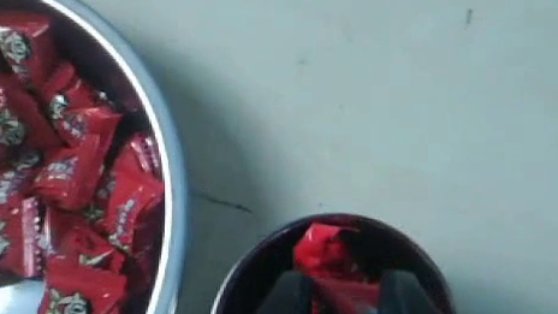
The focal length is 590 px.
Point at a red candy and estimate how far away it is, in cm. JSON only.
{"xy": [21, 34], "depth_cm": 23.8}
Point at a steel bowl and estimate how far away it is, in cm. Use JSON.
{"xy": [104, 58], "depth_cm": 23.2}
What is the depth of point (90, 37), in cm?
23.1
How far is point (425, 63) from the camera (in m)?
0.272
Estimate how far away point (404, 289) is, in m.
0.106
